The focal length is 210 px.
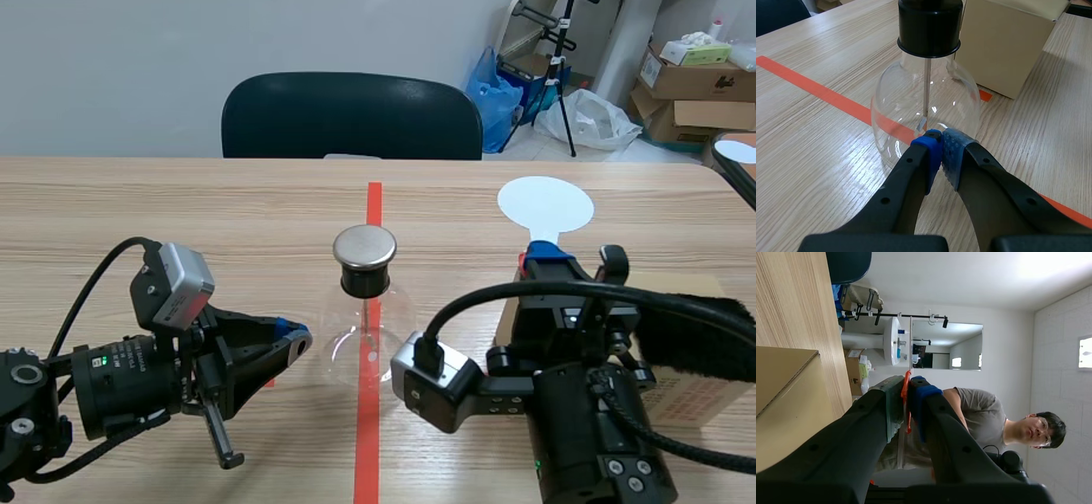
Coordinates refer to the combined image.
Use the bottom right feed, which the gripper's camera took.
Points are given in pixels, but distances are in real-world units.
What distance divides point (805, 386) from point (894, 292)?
2.199 m

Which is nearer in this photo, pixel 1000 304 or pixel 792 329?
pixel 792 329

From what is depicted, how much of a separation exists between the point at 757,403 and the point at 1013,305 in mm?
2657

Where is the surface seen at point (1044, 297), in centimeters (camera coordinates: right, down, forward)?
(123.2, -82.4, 212.1)

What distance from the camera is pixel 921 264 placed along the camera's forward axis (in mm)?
1623

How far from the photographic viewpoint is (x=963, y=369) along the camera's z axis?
2630 mm

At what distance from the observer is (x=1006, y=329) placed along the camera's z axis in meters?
2.533

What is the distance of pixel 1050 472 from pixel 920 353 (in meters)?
2.023

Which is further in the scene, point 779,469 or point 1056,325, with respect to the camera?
point 1056,325

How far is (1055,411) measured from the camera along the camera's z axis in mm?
2162

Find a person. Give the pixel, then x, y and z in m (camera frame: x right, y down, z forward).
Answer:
[976, 414], at (0.237, 0.180, 0.980)

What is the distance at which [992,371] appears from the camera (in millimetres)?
2569

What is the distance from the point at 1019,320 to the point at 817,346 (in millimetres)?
2615

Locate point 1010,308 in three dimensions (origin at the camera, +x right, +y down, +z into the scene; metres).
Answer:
(1.007, -0.832, 2.484)

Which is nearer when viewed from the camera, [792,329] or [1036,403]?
[792,329]

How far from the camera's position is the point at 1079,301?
1.895 meters

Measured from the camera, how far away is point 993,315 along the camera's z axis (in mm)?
2511

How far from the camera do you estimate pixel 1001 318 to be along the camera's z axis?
8.265ft
